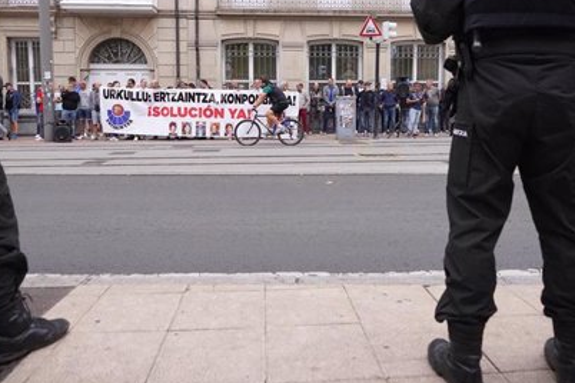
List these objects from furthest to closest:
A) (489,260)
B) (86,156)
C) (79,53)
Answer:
(79,53), (86,156), (489,260)

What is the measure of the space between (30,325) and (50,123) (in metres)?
14.3

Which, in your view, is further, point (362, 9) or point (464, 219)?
point (362, 9)

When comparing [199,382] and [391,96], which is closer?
[199,382]

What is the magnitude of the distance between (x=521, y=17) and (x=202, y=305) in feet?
7.79

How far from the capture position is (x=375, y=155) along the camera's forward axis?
11.4m

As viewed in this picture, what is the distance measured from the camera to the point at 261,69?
20.5 m

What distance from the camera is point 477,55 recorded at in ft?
7.14

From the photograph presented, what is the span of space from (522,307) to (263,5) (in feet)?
60.6

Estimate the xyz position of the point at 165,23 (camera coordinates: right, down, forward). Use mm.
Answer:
(-4491, -6195, 19533)

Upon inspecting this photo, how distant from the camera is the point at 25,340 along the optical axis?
2.69 m

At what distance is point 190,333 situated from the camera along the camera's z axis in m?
2.98

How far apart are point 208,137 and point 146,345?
1386cm

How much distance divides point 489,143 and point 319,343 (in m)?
1.35

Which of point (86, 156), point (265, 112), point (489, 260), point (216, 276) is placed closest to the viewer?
point (489, 260)

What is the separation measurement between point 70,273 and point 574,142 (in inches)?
141

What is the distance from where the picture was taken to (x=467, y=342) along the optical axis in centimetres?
230

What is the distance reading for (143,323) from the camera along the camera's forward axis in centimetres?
311

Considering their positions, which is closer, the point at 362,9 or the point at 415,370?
the point at 415,370

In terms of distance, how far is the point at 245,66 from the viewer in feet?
67.2

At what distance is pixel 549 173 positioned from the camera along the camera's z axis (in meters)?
2.16

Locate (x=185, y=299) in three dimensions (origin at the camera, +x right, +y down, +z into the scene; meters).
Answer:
(-0.64, 0.67, 3.46)

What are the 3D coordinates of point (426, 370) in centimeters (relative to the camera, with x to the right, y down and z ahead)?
(64, 82, 256)
